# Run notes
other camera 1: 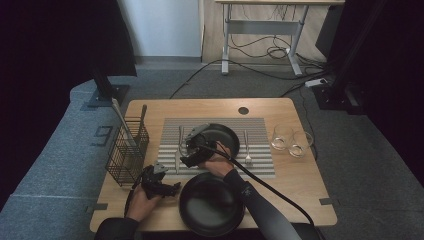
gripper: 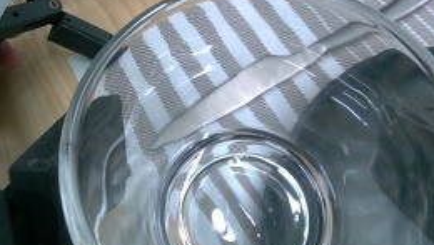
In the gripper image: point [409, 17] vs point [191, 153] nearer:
Point [191, 153].
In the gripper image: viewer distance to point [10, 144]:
21.6 cm.
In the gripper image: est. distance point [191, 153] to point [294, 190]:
3.9 cm.
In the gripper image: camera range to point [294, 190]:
12.7 cm.
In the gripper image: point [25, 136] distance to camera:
21.8 cm.
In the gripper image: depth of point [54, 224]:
7.0 cm.
